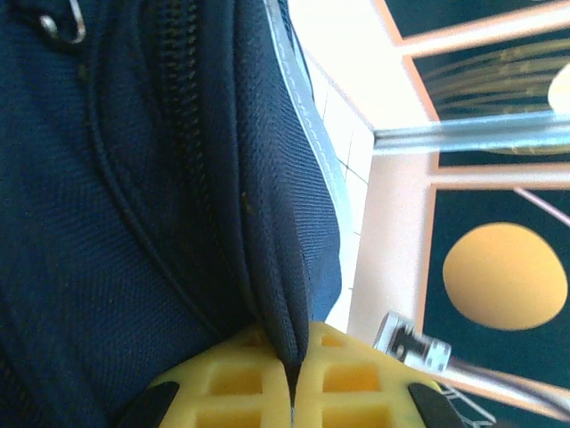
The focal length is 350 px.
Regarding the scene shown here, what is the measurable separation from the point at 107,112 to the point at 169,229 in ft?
0.08

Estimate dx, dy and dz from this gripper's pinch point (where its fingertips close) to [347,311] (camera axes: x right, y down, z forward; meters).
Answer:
(0.114, 0.137, 0.539)

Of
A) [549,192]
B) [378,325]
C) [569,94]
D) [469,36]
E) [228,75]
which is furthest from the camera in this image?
[378,325]

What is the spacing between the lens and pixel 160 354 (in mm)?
71

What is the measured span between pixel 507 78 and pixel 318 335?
0.57 meters

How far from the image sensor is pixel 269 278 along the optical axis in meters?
0.07

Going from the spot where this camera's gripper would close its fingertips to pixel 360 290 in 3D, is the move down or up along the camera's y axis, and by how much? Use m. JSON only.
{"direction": "down", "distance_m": 0.107}

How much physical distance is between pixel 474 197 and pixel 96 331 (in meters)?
0.70

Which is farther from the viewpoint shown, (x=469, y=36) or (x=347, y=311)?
(x=347, y=311)

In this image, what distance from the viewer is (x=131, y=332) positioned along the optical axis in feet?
0.22

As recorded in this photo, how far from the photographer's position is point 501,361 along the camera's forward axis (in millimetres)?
566

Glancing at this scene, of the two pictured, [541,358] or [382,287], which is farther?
[382,287]

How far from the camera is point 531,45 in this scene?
1.433 ft

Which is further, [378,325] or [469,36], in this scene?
[378,325]

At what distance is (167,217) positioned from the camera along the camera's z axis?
7.0 cm

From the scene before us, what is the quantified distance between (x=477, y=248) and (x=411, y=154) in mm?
226

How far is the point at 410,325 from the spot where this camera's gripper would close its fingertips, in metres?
0.23

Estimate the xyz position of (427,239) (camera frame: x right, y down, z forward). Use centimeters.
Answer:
(27.5, 4.5, 67.2)

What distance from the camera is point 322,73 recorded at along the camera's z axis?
523 mm

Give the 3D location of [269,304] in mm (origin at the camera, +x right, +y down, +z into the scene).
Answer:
(-3, 18, 71)

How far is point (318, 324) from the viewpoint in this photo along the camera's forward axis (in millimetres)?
89

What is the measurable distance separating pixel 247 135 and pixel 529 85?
0.61m

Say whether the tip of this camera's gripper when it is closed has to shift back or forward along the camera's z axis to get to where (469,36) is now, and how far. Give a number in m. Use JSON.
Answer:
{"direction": "forward", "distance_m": 0.345}

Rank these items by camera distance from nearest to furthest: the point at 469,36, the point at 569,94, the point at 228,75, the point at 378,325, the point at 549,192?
the point at 228,75
the point at 469,36
the point at 569,94
the point at 549,192
the point at 378,325

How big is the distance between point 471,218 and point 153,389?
2.238 feet

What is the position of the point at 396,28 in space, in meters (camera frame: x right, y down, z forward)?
(0.145, -0.239, 0.446)

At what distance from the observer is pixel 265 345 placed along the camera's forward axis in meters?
0.08
